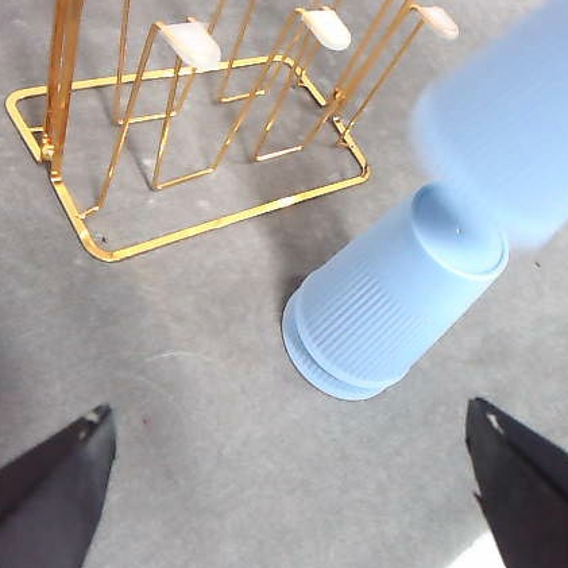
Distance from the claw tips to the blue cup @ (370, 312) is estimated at 194 millimeters.
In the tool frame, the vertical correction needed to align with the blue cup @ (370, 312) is 57 millimeters down.
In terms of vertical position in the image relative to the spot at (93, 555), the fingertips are further up.
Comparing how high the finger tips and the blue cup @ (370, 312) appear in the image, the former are lower.
